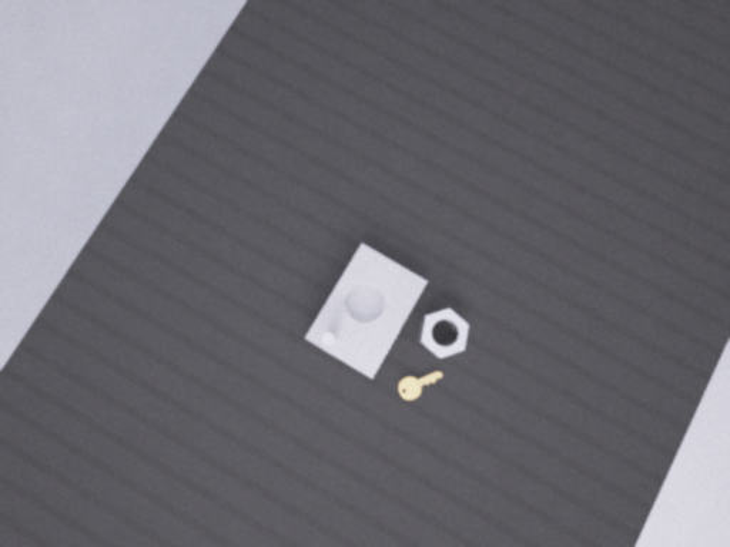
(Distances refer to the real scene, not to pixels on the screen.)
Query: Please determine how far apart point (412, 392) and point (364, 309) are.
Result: approx. 8.7 cm
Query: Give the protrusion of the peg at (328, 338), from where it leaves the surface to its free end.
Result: approx. 3.7 cm
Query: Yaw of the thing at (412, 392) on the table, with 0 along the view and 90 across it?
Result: approx. 64°
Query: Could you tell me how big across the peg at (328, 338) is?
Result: approx. 1.0 cm
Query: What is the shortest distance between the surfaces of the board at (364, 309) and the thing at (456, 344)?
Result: approx. 1.3 cm
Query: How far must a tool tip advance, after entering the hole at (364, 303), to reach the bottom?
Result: approx. 0.8 cm
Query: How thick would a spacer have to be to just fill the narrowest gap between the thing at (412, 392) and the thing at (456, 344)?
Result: approx. 1.4 cm
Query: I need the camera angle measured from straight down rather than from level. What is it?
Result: approx. 7°
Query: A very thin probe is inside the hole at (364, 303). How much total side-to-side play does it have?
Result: approx. 3.5 cm
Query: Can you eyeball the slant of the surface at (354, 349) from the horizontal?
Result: approx. 0°
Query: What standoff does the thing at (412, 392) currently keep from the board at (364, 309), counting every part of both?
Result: approx. 2.5 cm
